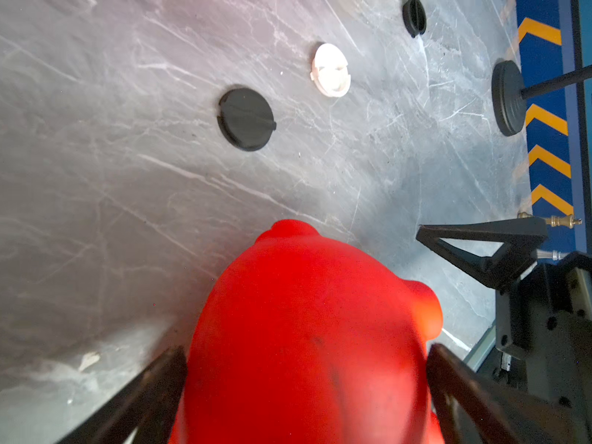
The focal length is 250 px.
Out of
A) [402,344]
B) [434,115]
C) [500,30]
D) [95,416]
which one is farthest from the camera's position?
[500,30]

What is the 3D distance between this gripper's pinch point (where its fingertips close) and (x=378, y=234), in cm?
15.5

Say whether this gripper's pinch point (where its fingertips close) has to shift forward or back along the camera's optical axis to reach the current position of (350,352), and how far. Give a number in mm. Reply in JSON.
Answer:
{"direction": "back", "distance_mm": 20}

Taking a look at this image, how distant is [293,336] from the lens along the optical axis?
7.7 cm

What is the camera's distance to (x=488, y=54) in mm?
378

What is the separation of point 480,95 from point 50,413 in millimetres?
521

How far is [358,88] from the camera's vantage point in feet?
0.698

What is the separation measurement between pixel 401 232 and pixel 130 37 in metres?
0.244

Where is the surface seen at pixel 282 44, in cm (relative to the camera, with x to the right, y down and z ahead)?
(-0.9, -11.5, 17.1)

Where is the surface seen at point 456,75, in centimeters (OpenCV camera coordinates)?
(21.2, -18.2, 31.5)

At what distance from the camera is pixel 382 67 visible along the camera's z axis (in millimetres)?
231

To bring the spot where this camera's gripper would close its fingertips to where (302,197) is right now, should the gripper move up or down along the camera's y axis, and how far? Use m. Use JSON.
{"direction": "up", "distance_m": 0.066}

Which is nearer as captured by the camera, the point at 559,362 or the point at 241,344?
the point at 241,344

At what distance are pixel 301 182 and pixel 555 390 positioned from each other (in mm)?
175

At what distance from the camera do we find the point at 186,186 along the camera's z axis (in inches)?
5.47

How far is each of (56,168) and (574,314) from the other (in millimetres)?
262

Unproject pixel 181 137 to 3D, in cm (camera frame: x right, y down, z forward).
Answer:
(-6.2, -4.3, 13.7)

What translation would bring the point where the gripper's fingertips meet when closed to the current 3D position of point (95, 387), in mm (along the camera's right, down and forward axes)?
(-96, 22, 23)

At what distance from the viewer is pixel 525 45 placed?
505 millimetres

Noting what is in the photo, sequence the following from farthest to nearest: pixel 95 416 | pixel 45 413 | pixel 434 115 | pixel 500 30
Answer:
pixel 500 30 → pixel 434 115 → pixel 45 413 → pixel 95 416

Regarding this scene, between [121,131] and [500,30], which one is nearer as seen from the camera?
[121,131]

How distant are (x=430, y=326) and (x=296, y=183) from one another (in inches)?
4.52

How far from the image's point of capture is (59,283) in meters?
0.112

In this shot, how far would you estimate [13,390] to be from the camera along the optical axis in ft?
0.346

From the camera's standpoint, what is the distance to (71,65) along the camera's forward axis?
114 mm

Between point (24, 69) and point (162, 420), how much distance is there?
13.8 centimetres

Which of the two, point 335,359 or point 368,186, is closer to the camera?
point 335,359
